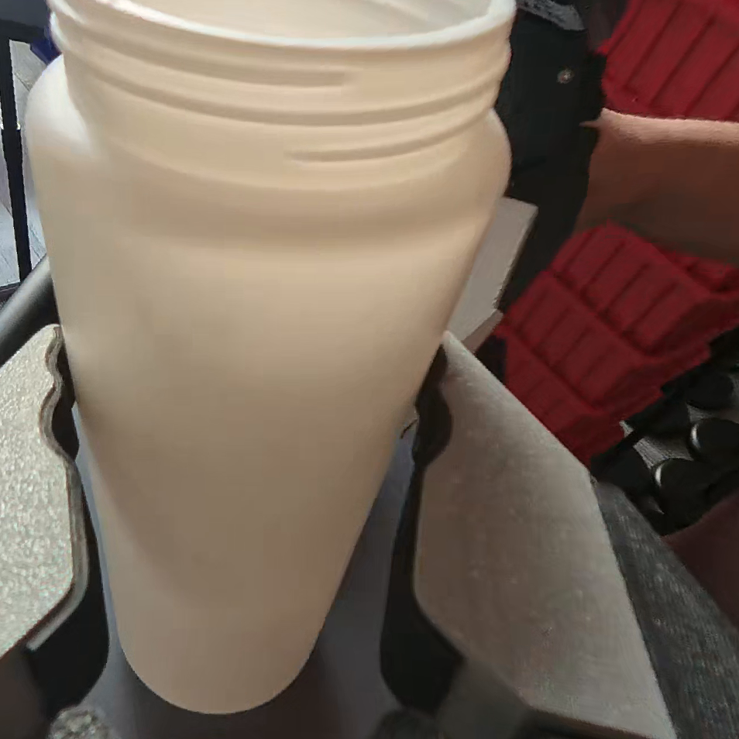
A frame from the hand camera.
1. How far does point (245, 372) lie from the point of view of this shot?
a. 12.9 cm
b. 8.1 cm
b
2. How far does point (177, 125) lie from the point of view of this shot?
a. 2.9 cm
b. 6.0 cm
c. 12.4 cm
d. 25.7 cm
b
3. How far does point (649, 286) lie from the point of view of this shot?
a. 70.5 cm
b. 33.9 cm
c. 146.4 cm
a
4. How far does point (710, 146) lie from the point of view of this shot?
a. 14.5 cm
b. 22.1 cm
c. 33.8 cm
c
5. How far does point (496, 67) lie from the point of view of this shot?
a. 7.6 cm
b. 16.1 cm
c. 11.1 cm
a
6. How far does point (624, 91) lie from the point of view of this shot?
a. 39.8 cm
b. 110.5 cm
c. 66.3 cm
c
